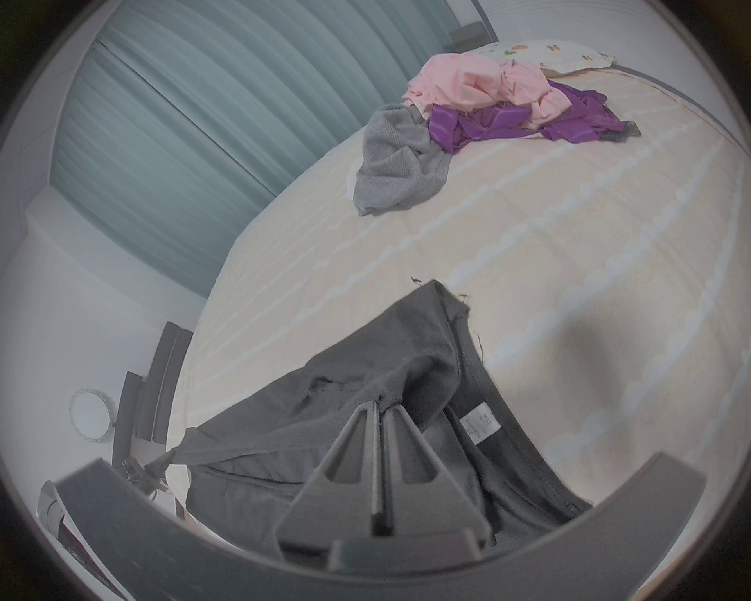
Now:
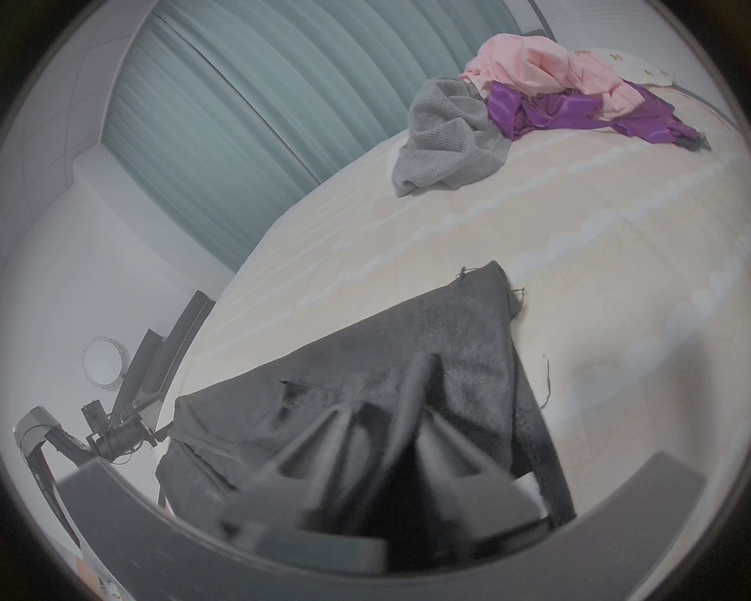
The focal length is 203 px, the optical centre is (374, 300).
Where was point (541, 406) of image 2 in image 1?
[479, 360]
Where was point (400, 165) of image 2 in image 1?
[359, 189]
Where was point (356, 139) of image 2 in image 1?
[306, 147]
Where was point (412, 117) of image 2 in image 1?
[366, 148]
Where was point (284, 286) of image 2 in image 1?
[273, 307]
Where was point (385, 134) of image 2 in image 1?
[333, 138]
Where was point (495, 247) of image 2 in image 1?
[441, 260]
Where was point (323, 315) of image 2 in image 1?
[321, 327]
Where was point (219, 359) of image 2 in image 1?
[222, 385]
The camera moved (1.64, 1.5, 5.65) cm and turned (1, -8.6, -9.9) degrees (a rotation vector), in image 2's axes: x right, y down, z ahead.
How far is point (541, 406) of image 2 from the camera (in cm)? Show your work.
In image 1: (479, 360)
Lens distortion: too large to triangulate
Estimated depth ≈ 6.3 cm
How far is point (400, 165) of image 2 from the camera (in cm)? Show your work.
In image 1: (359, 189)
Lens distortion: too large to triangulate
Estimated depth ≈ 24.1 cm
